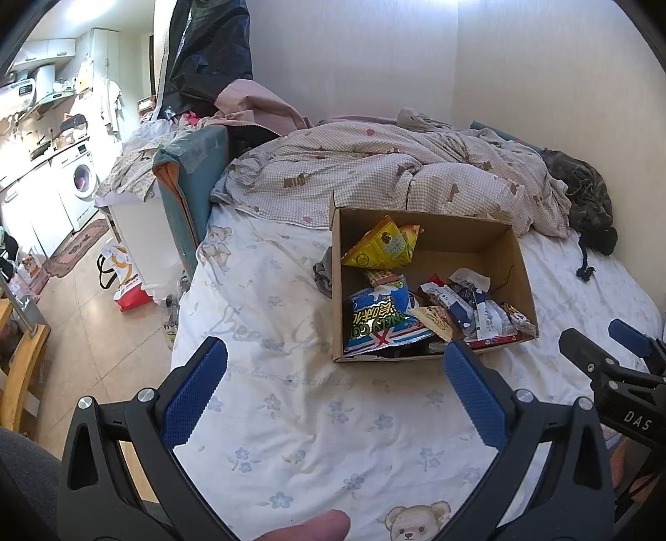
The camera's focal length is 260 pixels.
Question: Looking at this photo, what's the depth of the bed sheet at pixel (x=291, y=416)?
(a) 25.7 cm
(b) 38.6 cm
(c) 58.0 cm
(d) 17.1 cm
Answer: (a)

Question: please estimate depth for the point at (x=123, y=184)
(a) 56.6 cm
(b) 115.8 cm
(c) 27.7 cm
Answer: (a)

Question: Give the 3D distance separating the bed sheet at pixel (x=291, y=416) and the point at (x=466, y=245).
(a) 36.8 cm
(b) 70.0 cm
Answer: (a)

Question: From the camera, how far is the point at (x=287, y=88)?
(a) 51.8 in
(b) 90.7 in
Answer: (a)

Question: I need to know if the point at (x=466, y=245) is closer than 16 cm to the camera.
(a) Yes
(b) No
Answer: (b)

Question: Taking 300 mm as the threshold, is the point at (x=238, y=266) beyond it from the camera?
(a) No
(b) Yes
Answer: (b)

